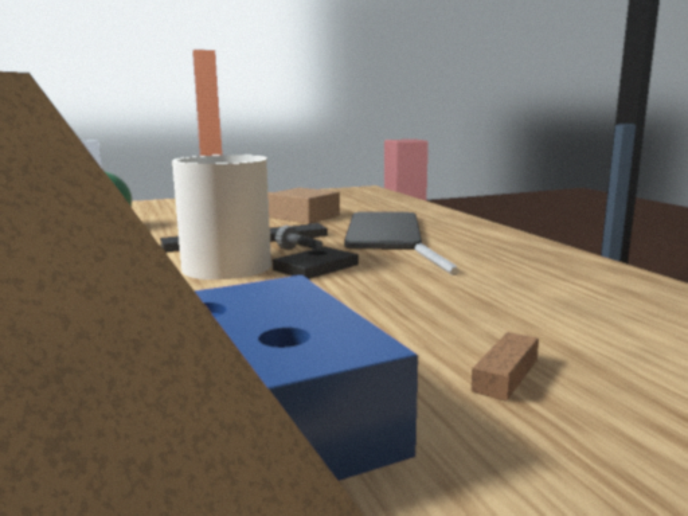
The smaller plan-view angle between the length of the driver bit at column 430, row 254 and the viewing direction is 14°.
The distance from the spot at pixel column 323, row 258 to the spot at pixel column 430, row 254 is 9.9 cm.
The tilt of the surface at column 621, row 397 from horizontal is 0°.
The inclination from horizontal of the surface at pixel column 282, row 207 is 90°.
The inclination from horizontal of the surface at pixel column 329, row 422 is 90°.
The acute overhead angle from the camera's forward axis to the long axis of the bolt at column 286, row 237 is 45°.
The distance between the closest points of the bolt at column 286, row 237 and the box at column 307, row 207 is 11.2 cm.
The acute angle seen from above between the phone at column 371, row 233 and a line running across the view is 86°.
